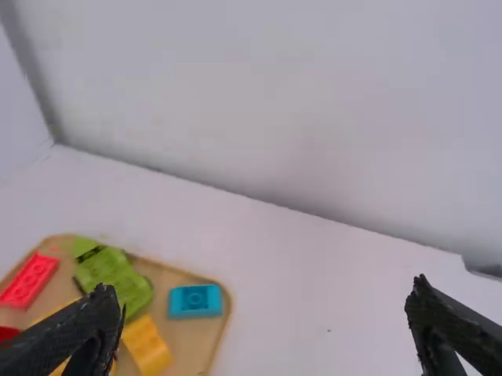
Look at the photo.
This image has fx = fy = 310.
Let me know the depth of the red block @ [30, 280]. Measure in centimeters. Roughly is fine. 36
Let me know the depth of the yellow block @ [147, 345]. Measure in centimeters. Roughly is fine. 31
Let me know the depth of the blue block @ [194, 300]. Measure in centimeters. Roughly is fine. 36
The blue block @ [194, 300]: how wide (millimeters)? 36
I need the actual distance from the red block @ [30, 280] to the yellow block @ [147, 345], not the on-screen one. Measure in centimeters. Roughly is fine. 17
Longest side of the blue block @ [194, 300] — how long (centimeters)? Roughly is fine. 6
